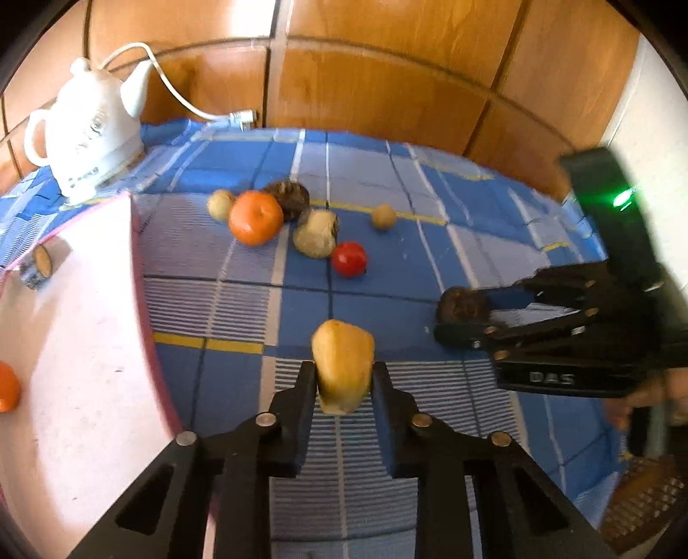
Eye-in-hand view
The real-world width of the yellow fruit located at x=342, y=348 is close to 2cm.
